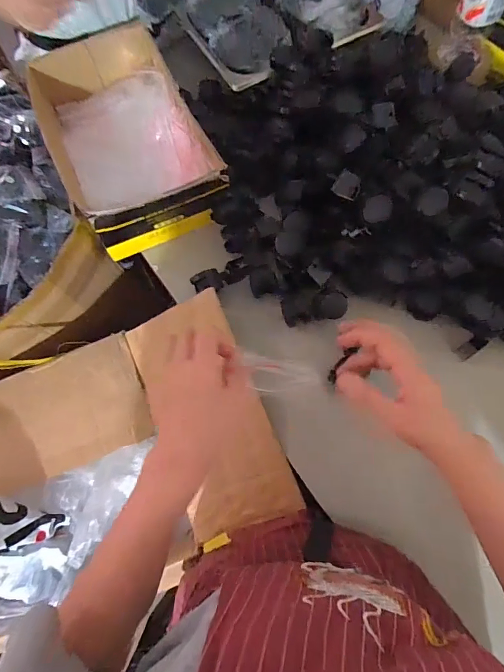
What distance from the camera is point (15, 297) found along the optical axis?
573mm

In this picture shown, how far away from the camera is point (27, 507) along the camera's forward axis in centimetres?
54.1

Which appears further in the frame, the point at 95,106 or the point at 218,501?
the point at 95,106

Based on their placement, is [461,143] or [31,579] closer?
[461,143]

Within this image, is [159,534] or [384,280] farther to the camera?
[384,280]

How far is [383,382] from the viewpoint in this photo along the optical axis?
37.4 centimetres

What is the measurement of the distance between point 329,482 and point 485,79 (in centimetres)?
77.6

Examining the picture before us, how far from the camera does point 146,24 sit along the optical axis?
636mm

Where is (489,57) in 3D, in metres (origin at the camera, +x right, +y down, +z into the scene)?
(0.427, -0.502, 0.701)

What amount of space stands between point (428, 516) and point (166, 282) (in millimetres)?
485

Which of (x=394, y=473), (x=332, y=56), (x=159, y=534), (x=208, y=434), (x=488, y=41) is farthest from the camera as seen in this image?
(x=488, y=41)

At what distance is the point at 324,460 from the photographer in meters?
0.504

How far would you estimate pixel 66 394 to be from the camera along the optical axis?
58.9cm

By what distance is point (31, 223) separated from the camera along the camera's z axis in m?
0.582

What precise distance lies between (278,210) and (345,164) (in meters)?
0.127

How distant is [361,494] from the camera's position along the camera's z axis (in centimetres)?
49.3

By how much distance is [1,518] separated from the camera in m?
0.505

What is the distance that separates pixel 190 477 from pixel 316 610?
0.155 metres

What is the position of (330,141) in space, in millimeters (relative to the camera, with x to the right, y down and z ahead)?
(110, -273, 546)

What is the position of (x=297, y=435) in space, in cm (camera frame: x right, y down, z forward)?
(6.0, 13.0, 51.0)

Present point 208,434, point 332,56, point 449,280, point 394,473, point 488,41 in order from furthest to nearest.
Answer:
1. point 488,41
2. point 332,56
3. point 449,280
4. point 394,473
5. point 208,434

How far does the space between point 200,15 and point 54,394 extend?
2.366 feet

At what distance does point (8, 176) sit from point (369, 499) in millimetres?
665
